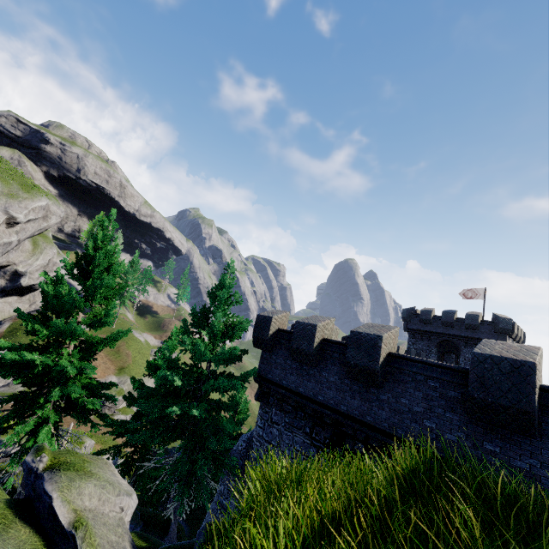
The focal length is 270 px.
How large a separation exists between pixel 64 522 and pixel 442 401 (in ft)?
30.3

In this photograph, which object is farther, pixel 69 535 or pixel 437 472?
pixel 69 535

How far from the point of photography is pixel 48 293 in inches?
426

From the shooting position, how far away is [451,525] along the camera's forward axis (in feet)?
7.41

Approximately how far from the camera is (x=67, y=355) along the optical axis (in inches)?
452

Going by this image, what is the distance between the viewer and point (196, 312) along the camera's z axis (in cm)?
1416

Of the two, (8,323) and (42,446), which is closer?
(42,446)

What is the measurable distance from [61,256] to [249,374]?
53.9 meters

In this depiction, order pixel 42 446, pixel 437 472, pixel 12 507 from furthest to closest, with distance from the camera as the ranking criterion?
pixel 42 446
pixel 12 507
pixel 437 472

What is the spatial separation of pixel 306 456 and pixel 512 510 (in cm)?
1110

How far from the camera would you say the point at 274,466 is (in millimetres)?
4094

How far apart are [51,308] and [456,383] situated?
14901mm

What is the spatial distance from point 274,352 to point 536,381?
32.5ft

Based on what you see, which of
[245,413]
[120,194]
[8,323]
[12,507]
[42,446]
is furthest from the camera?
[120,194]

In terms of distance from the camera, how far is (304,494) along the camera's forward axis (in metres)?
3.34

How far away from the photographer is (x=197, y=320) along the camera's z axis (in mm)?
14156

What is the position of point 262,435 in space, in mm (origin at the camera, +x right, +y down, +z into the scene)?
(-627, 8102, 13828)

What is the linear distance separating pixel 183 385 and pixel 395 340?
8984 millimetres

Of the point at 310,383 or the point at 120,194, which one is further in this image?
the point at 120,194

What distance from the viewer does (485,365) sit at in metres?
7.46

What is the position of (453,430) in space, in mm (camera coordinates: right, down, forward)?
(5207, 4533, 7992)

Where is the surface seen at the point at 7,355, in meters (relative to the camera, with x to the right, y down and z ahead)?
(-9.35, 2.84, 9.61)

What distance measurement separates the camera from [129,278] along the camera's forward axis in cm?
5512
